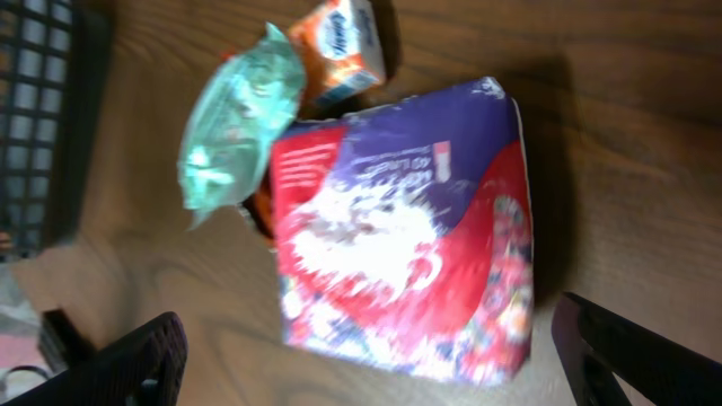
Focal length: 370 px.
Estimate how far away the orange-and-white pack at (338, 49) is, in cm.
21.6
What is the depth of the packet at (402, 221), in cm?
15.8
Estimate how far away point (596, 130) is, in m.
0.16
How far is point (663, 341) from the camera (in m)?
0.07
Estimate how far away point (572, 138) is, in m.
0.17
